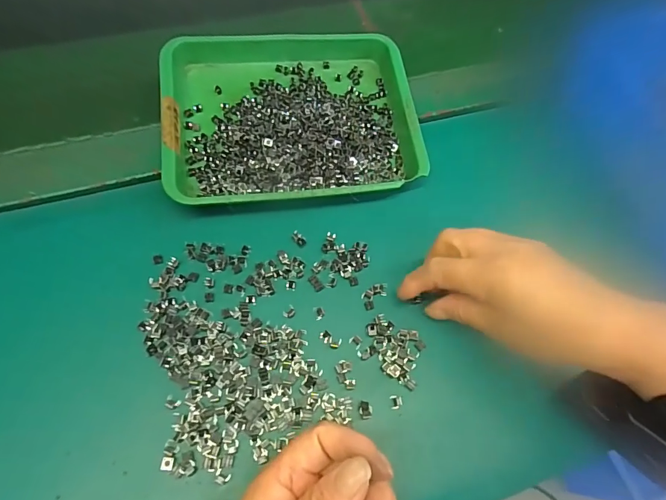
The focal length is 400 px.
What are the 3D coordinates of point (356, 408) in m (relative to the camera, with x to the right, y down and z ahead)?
(0.015, 0.105, 0.267)

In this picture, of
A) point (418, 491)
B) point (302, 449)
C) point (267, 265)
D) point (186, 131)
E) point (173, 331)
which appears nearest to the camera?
point (302, 449)

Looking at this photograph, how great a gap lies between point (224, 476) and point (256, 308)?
0.107 m

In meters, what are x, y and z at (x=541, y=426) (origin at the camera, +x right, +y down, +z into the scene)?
(0.135, 0.114, 0.260)

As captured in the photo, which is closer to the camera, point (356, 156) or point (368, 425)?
point (368, 425)

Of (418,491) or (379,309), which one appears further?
(379,309)

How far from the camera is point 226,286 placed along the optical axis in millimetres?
300

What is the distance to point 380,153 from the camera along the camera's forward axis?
0.359 m

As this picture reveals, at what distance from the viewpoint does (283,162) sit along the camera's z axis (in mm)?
334

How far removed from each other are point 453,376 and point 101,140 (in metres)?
0.352

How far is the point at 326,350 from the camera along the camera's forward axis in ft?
0.929

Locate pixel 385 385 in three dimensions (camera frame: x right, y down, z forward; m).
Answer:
(0.036, 0.093, 0.278)

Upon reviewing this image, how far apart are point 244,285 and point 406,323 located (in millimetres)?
124

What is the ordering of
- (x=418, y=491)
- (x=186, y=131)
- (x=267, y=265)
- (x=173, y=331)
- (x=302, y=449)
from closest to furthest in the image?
1. (x=302, y=449)
2. (x=418, y=491)
3. (x=173, y=331)
4. (x=267, y=265)
5. (x=186, y=131)

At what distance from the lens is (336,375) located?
0.276 meters

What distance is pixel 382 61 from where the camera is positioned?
1.299 feet

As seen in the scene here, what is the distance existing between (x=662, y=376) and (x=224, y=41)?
0.404 m

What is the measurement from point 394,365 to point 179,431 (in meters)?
0.145

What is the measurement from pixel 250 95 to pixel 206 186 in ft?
0.324

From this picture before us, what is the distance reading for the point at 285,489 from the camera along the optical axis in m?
0.203

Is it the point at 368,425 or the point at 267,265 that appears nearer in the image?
the point at 368,425

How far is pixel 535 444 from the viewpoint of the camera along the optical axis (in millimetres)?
258

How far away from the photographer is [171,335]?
278 mm
